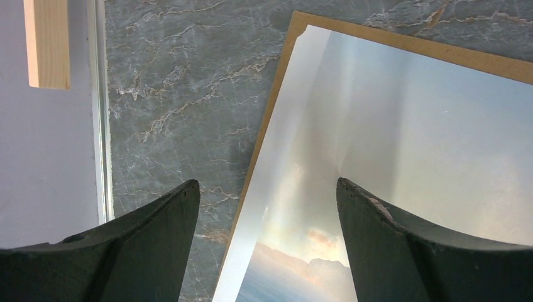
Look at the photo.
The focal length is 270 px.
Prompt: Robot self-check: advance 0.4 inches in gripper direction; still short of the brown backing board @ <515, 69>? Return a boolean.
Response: True

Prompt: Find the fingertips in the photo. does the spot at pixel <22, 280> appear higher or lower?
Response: Lower.

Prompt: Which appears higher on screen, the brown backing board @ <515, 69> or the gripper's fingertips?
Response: The brown backing board @ <515, 69>.

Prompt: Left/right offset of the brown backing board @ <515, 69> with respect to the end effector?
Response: Right by 11.1 centimeters.

